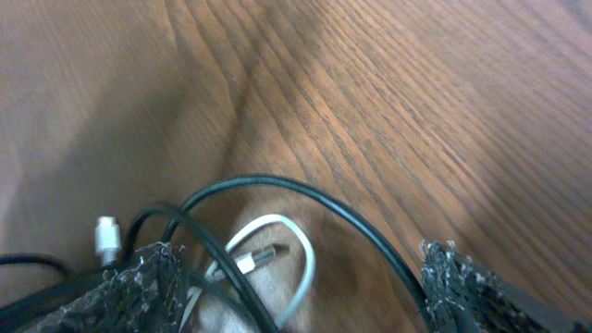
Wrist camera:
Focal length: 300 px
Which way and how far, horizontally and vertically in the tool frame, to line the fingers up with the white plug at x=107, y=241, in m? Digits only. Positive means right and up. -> (-0.11, -0.04)
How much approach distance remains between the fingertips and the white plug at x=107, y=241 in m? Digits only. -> 0.07
